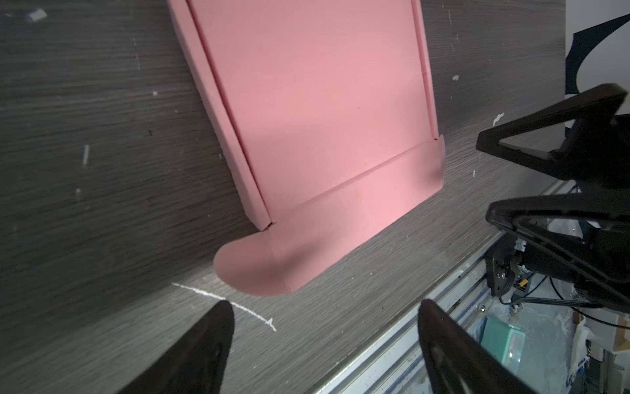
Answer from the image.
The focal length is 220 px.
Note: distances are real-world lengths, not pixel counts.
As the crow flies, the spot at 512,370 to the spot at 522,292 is 130 mm.
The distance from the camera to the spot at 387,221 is 155 mm.
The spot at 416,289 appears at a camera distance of 243 mm.
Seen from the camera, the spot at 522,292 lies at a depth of 381 mm.
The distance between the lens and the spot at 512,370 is 307 mm.
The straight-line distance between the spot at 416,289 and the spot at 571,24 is 610 mm.
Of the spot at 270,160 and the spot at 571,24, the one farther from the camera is the spot at 571,24.
